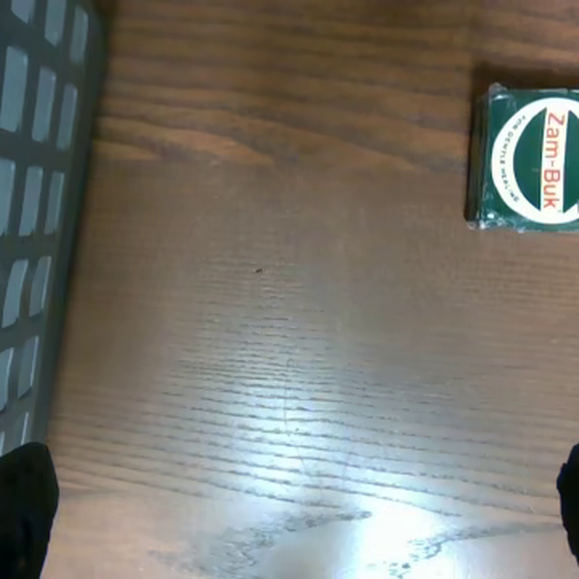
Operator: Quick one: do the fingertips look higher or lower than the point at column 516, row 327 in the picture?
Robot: lower
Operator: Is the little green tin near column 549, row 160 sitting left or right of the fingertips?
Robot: right
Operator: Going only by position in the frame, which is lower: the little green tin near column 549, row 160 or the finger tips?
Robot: the finger tips
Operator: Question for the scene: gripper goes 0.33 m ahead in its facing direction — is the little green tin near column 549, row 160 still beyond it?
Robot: no
